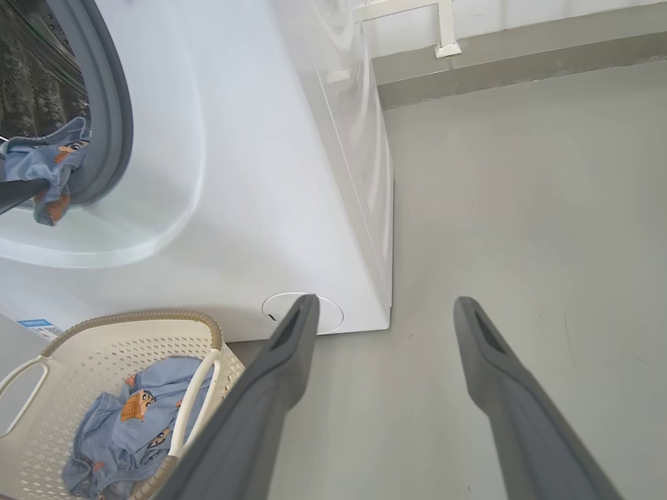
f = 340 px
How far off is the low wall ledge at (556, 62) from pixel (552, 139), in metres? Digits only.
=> 0.332
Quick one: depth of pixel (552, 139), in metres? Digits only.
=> 0.655
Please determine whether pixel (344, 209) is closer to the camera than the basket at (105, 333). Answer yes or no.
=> Yes.
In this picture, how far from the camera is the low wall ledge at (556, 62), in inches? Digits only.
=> 32.1
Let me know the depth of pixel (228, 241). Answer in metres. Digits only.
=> 0.358
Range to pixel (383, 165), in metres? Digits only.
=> 0.556
